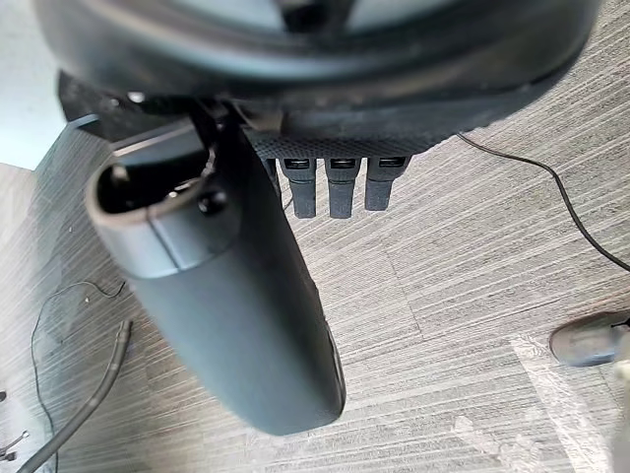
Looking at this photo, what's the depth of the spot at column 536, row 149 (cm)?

Maybe 52.5 centimetres.

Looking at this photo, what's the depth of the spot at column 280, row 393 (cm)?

Maybe 6.2 centimetres.

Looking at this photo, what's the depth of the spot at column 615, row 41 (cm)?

Maybe 47.7 centimetres.

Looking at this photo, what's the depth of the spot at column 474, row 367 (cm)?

Maybe 54.8 centimetres.

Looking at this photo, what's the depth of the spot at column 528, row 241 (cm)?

Maybe 52.2 centimetres.

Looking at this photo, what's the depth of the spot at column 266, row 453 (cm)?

Maybe 76.7 centimetres.

